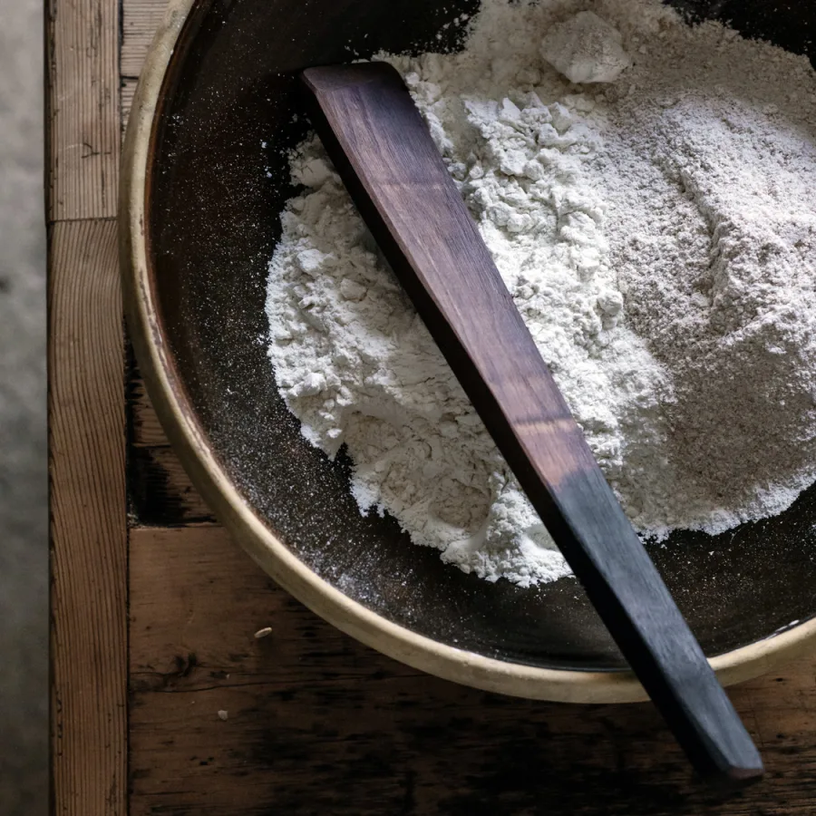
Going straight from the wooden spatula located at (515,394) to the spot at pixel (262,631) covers 140 millimetres.
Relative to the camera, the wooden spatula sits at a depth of 437 millimetres.
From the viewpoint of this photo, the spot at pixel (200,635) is 485 millimetres away.
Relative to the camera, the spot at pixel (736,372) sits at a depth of 454 millimetres.
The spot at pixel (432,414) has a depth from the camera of 465 millimetres.
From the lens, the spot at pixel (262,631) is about 486 millimetres away.
